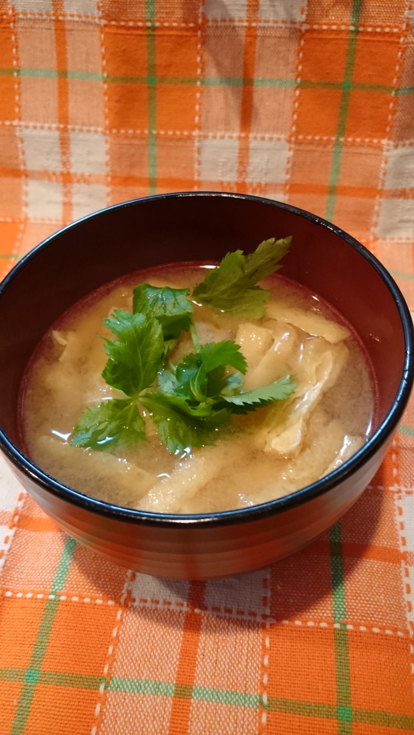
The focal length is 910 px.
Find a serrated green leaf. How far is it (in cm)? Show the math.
Position in the image: (242, 280)
Edge pixels: (210, 305), (291, 239)
Size in the image = sqrt((291 - 210)^2 + (305 - 239)^2) = 104 px
True size ≈ 3.0 cm
Depth = focal length * true size / size in the image = 910 * 3.0 / 104 = 26.2 cm
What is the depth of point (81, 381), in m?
0.25
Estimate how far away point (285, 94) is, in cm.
31.9
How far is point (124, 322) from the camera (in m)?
0.24
